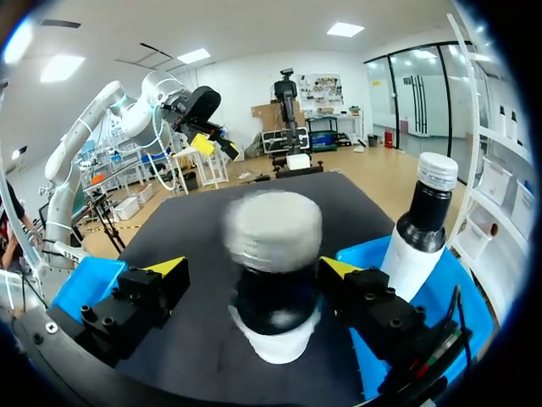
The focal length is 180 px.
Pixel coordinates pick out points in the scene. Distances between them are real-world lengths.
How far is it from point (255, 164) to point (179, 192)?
1.527 meters

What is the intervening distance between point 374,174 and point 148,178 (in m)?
4.855

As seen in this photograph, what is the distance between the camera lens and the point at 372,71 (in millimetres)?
2996

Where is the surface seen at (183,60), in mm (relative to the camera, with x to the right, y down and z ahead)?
(-1571, -2788, 2564)

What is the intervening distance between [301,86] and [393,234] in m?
4.411

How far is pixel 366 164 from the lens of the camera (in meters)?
2.589

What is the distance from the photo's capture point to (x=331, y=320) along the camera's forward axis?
0.598ft

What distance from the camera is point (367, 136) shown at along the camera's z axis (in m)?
3.979

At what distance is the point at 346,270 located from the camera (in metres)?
0.081

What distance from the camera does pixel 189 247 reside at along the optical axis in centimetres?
37.3

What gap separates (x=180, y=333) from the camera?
0.612 feet

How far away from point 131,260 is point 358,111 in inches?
194.28

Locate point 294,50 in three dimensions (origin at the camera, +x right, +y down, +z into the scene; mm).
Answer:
(782, -3498, 3105)

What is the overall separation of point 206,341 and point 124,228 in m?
2.634

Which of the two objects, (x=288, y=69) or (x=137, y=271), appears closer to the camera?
(x=137, y=271)

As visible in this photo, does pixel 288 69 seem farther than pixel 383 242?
Yes

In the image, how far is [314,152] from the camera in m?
3.615

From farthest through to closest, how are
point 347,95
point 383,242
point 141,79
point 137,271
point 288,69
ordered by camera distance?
point 347,95
point 141,79
point 288,69
point 383,242
point 137,271

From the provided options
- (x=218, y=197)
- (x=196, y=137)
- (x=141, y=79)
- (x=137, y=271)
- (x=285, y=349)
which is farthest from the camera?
(x=141, y=79)

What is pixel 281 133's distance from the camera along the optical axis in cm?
336.7

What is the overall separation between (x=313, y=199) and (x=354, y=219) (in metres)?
0.133

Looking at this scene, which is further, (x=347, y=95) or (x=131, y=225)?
(x=347, y=95)

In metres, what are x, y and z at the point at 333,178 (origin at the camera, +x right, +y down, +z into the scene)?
(0.242, -0.067, 0.566)
